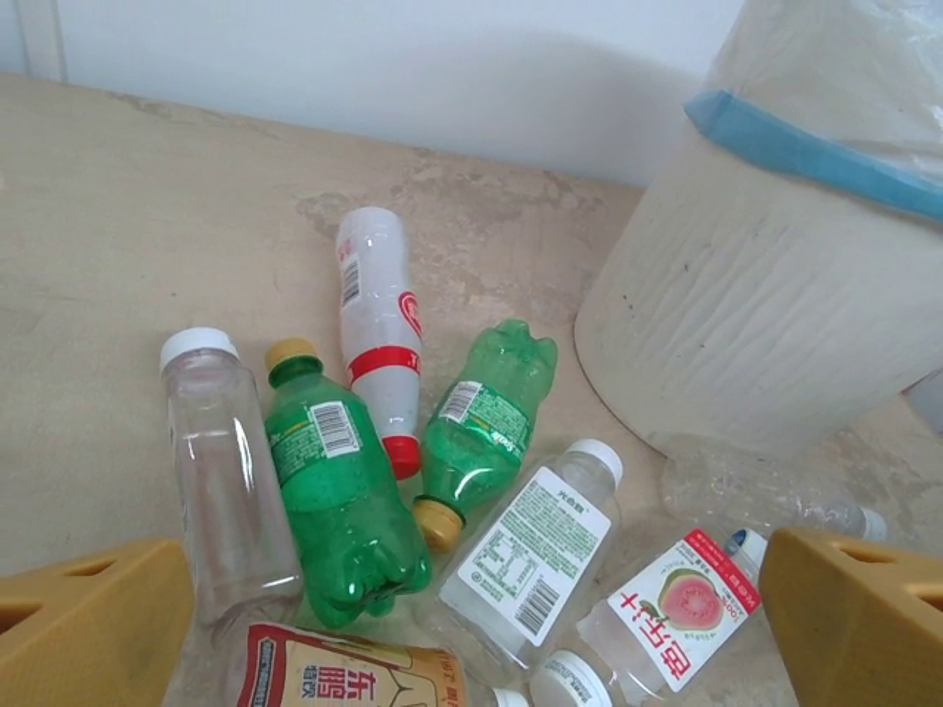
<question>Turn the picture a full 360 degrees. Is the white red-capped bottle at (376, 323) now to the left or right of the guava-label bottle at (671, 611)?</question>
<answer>Left</answer>
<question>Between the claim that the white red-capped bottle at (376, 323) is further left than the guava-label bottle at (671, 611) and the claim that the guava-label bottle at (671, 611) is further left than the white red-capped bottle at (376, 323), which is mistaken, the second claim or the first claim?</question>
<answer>The second claim</answer>
